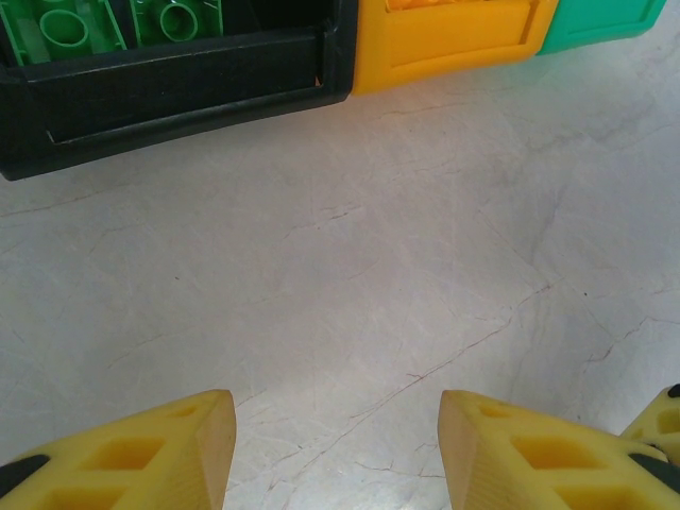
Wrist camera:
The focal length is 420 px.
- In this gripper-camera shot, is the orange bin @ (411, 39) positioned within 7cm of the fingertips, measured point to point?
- no
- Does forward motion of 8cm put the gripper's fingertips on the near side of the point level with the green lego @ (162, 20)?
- yes
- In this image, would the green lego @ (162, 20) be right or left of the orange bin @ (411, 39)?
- left
